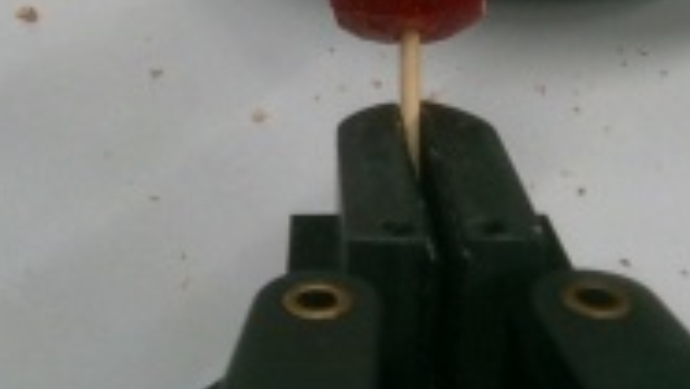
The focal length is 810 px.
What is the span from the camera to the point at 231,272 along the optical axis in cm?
14.8

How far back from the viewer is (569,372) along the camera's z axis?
0.210 ft

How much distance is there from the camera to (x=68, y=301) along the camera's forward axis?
0.463ft

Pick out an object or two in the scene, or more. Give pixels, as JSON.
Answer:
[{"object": "thin wooden skewer", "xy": [406, 79]}]

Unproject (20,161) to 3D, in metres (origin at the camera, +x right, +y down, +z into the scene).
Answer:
(-0.063, -0.007, 0.153)

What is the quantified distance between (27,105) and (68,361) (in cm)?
5.4

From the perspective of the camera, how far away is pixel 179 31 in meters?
0.174

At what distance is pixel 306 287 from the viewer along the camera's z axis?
0.244 ft

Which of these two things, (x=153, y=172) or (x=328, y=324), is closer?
(x=328, y=324)

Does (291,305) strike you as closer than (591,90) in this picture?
Yes

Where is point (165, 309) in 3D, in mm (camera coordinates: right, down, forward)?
(-32, 20, 143)

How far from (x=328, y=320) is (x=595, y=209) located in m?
0.109

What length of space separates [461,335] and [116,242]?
8.8 cm

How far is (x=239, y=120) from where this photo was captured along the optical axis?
6.48 inches

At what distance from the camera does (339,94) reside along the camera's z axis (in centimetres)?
17.1

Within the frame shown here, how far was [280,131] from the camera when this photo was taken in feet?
0.540

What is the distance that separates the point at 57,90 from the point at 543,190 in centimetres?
10.1

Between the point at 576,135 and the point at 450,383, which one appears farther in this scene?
the point at 576,135
